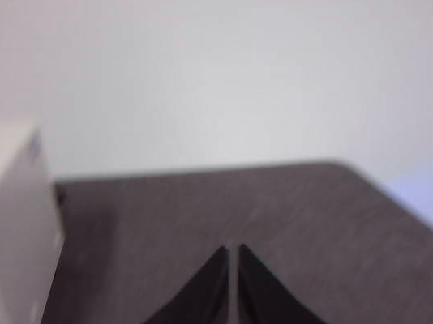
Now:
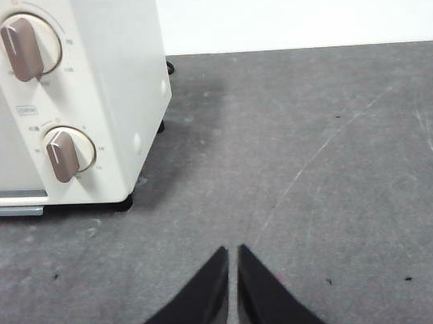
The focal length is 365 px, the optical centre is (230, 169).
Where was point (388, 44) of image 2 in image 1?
[255, 163]
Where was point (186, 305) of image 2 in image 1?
on the gripper
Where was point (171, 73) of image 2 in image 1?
[64, 199]
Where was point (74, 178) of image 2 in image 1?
out of view
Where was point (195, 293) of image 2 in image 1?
on the gripper
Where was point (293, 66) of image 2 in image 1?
[179, 188]
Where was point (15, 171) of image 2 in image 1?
out of view
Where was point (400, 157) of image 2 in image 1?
hidden
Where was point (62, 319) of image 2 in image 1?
out of view
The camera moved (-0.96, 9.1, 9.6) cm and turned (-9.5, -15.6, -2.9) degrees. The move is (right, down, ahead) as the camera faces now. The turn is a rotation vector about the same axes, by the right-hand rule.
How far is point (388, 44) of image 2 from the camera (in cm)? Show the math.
Match in image 1: (255, 163)
Lens distortion: small
Without the rotation = (255, 163) rotated by (9.5, 15.6, 2.9) degrees = (363, 103)
Parallax in y = 103 - 44 = 59 px
Pixels from centre = 103 - 169 = -66 px
Depth = (focal length × move down - pixels from centre × move ahead) / parallax = (365 × 9.1 - (-66) × 9.6) / 59 = (3321.5 - (-633.6)) / 59 = 3955.1 / 59 = 67.0 cm
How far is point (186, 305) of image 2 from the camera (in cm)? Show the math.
Match in image 1: it moves with the camera, so can't triangulate
Estimated depth ≈ 8.2 cm
